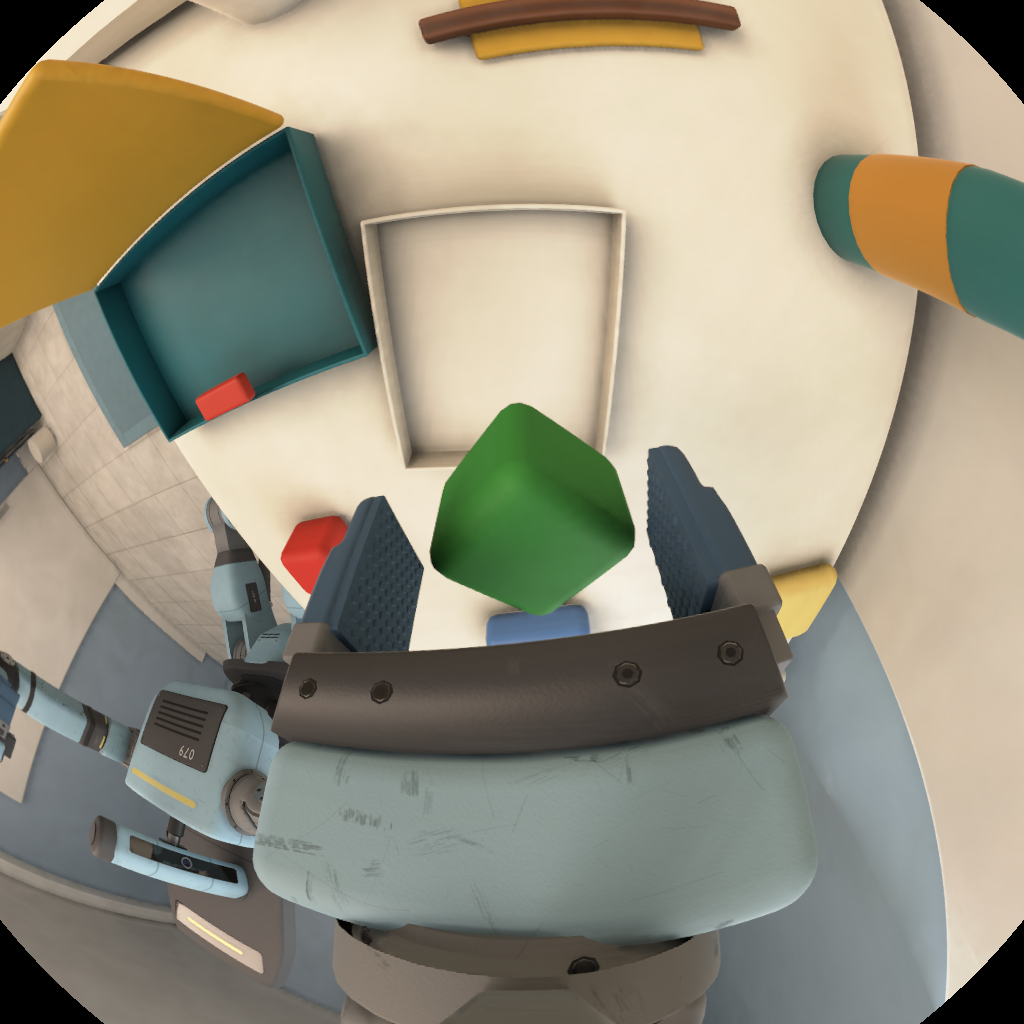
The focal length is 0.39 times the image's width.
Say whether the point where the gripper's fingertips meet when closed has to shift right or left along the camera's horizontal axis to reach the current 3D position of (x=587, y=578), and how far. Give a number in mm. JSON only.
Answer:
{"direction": "right", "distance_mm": 24}

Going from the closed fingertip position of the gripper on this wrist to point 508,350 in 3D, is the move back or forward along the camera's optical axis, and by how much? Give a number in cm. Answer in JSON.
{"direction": "forward", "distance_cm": 11.7}

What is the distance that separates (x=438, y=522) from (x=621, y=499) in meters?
0.069

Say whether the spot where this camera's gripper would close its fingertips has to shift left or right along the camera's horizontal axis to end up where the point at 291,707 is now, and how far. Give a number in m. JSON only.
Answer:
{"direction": "left", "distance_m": 0.048}

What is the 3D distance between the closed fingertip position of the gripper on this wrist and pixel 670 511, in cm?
5.1

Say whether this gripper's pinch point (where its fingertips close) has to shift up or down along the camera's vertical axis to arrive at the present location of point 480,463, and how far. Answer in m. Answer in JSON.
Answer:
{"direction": "up", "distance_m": 0.018}

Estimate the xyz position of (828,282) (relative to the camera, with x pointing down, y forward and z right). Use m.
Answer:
(-0.173, 0.193, 0.239)

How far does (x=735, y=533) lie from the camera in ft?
0.264

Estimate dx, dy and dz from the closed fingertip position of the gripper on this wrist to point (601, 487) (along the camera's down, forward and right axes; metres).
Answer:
(-0.010, 0.005, 0.028)

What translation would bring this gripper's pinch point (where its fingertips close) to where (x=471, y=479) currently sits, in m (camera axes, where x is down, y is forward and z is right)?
(-0.012, 0.004, -0.017)

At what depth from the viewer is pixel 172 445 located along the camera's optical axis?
4.374ft

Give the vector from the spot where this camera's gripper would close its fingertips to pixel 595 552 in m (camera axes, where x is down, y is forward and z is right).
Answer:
(0.012, -0.001, 0.025)

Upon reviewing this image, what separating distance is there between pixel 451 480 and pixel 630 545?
76 mm

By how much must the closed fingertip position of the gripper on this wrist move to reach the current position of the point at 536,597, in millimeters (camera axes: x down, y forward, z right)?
(31, 15, 6)

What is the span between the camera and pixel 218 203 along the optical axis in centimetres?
15.7

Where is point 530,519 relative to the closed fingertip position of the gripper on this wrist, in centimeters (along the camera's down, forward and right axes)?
(0.1, -1.1, 0.2)

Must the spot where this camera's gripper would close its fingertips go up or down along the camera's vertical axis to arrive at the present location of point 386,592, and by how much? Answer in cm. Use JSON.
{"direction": "down", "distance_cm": 2.3}

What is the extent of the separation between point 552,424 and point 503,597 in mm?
68

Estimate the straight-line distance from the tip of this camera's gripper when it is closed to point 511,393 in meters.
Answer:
0.162

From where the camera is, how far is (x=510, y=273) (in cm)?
21.3
